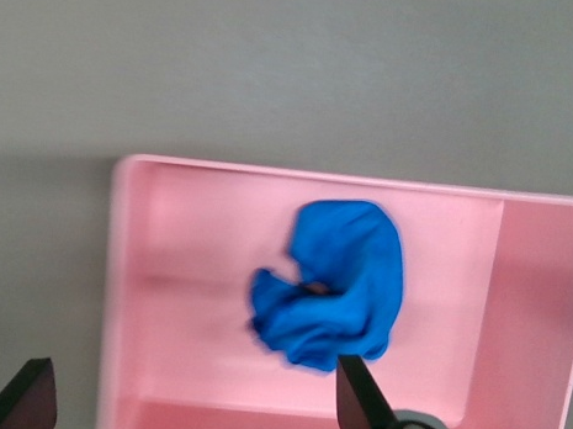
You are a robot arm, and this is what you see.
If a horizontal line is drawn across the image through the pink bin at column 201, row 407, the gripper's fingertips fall above it.
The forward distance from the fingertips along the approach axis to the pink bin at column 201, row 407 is 24.2 cm.
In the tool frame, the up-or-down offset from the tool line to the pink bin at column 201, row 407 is 16.2 cm down.
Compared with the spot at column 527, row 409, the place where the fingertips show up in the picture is higher.
